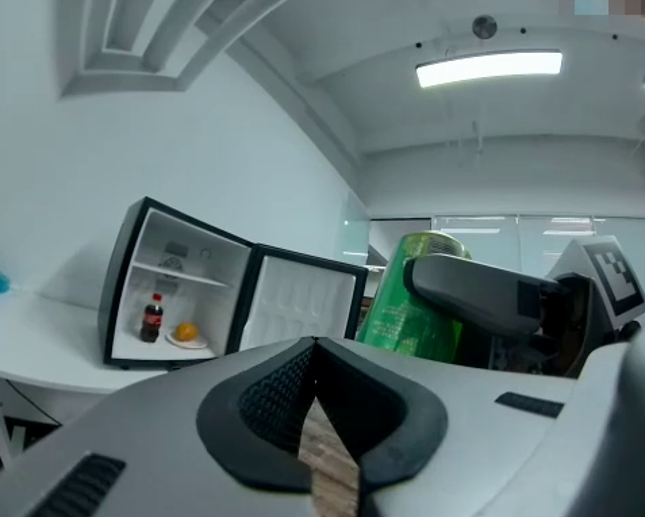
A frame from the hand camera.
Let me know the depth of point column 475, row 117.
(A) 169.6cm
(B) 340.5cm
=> (A)
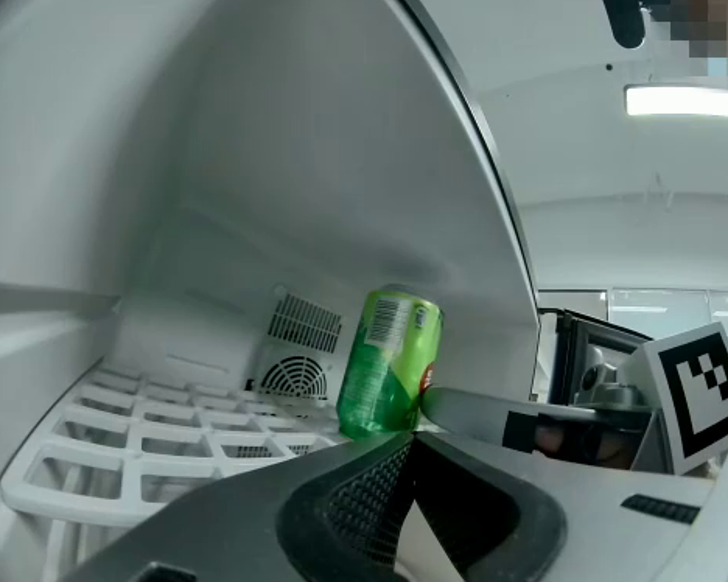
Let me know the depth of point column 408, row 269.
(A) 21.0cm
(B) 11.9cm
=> (A)
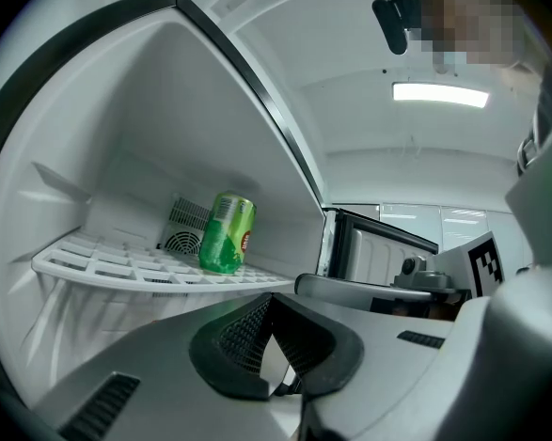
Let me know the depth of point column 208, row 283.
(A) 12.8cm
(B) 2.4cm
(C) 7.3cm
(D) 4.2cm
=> (A)
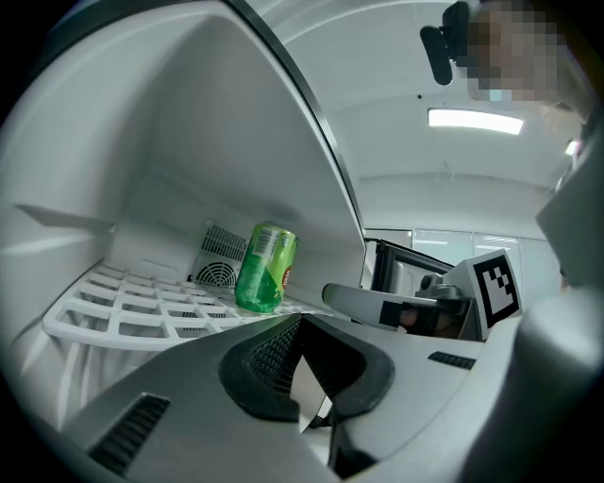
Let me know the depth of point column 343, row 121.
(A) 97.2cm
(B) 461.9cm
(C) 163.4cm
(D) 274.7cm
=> (C)
